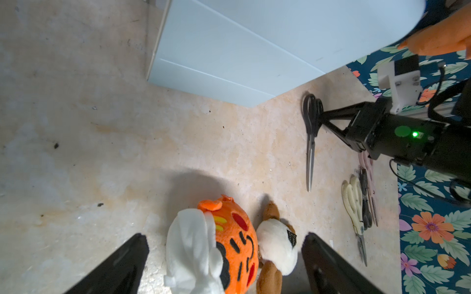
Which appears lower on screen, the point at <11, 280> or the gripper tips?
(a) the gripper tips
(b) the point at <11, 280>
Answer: (b)
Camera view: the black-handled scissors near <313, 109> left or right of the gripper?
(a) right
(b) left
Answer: (a)
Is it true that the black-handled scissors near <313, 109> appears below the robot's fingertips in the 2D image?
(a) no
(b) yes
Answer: (a)
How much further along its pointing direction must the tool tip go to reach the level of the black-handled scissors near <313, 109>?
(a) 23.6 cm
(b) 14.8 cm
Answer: (a)
